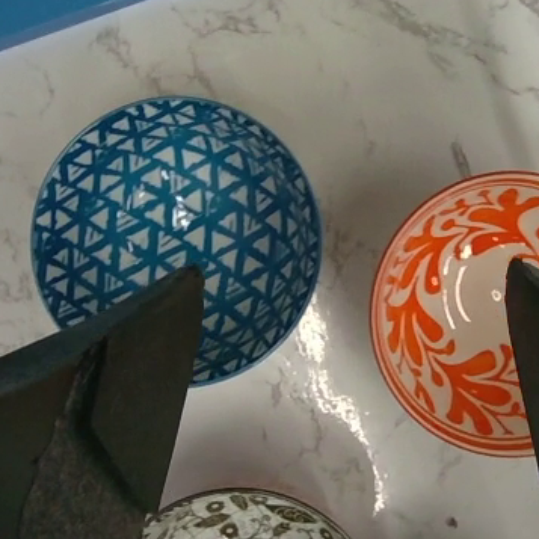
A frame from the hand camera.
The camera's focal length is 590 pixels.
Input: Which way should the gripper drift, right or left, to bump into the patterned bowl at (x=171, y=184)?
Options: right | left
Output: left
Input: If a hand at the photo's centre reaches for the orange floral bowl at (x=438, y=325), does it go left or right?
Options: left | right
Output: right
